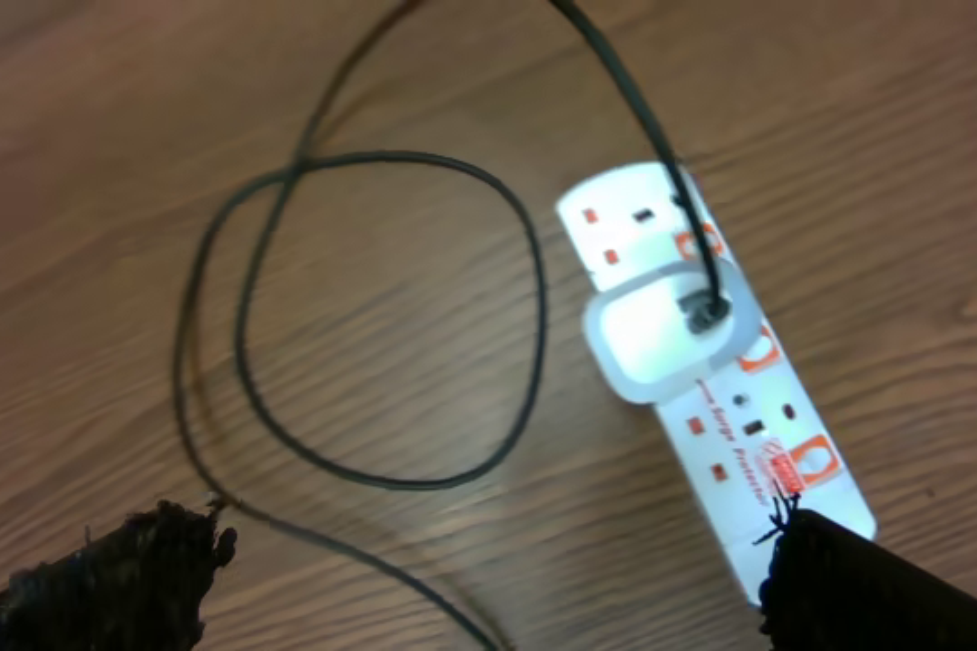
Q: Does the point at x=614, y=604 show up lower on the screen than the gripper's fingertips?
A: yes
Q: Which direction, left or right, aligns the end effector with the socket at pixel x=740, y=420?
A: right
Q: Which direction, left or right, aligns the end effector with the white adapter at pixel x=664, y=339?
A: right
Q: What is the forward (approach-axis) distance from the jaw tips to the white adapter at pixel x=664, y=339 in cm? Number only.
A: 14.2
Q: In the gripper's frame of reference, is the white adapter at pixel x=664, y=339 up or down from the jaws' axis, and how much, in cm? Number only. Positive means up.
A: -3.3
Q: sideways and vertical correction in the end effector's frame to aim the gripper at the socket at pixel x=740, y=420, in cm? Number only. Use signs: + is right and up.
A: 10.8, -7.7
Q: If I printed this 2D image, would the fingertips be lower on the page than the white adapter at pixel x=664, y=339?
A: yes
